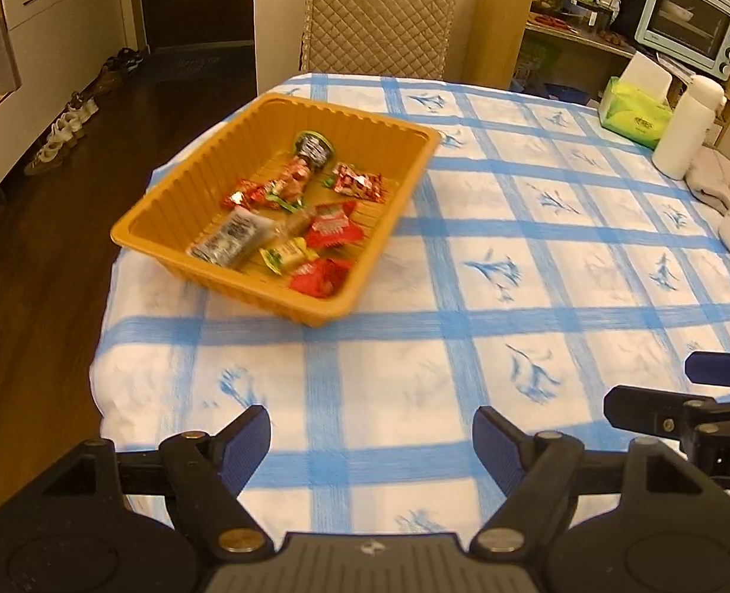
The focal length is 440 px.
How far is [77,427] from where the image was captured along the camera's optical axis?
3.184ft

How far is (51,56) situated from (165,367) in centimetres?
233.1

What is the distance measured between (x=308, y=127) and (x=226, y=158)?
10.6 cm

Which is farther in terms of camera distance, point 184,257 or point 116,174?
point 116,174

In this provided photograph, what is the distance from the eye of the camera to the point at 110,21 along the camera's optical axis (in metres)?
2.070

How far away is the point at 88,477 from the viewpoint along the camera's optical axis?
0.248 ft

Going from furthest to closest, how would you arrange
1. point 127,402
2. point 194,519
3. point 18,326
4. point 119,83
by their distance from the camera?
point 119,83 → point 18,326 → point 127,402 → point 194,519

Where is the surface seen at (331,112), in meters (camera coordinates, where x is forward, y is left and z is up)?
(0.454, 0.037, 0.201)

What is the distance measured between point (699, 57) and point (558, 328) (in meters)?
1.361

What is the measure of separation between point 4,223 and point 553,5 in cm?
222.0

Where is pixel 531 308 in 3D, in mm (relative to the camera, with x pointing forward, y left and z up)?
(379, -150, -10)

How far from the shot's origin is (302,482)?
0.271 metres

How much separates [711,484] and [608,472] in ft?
0.081

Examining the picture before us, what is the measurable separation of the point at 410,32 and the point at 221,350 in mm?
1138

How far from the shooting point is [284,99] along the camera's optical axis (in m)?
0.461

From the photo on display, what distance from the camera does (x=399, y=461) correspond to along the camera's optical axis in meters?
0.286

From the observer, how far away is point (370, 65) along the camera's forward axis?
1.170m

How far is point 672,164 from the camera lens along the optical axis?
571 millimetres

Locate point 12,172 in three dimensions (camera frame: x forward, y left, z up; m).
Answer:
(1.617, 1.761, 0.627)

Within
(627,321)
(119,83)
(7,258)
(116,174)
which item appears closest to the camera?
(627,321)

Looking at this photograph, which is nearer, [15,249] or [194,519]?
[194,519]

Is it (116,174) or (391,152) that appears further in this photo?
(116,174)

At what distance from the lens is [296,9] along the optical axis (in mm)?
1197
